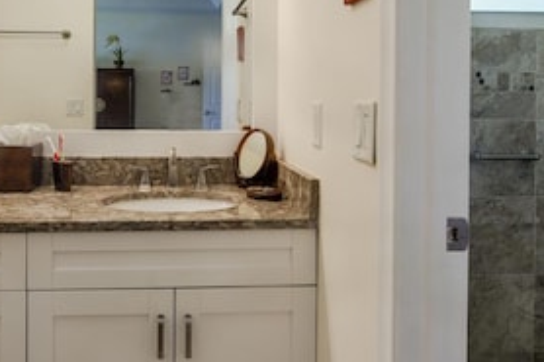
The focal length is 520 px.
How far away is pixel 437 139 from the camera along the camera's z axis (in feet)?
3.00

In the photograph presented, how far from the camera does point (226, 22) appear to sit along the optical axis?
1.82m

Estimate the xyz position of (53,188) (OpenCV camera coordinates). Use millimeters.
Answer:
(-739, 25, 1680)

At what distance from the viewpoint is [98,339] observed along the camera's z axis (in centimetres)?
136

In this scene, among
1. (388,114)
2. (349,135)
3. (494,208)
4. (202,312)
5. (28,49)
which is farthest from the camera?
(494,208)

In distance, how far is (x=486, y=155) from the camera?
6.65ft

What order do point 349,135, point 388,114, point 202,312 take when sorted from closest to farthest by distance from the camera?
point 388,114
point 349,135
point 202,312

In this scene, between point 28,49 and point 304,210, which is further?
point 28,49

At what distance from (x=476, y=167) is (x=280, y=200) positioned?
2.73ft

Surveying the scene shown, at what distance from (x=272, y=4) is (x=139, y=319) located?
1.12m

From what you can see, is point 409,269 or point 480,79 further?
point 480,79

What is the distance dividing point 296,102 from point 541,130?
3.27ft

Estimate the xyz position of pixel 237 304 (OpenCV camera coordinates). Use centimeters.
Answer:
(-10, 31, 142)

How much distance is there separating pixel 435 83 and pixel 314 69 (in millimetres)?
530

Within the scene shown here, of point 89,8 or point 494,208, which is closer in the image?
point 89,8

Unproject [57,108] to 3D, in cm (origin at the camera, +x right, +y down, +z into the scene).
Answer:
(-77, -26, 175)

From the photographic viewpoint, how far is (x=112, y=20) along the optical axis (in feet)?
5.72

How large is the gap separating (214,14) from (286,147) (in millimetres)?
557

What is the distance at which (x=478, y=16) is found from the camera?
1968mm

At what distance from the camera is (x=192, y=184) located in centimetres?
184

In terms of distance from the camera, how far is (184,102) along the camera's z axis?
5.97 ft

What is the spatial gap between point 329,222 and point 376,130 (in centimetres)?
40

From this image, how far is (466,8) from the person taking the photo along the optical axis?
894mm
